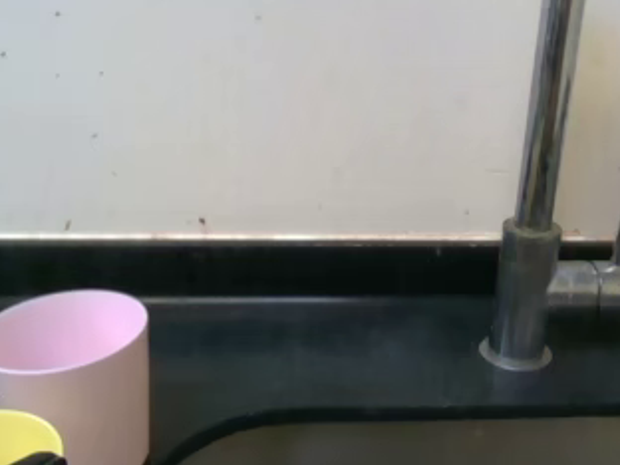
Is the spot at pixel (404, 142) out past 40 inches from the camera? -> Nope.
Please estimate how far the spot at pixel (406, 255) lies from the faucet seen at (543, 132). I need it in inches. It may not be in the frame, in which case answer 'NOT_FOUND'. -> The distance of the spot at pixel (406, 255) from the faucet seen at (543, 132) is about 5.2 inches.
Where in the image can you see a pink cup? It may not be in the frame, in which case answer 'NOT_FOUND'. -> (64, 384)
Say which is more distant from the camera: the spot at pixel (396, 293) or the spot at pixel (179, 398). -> As for the spot at pixel (396, 293) and the spot at pixel (179, 398), the farther away is the spot at pixel (396, 293).
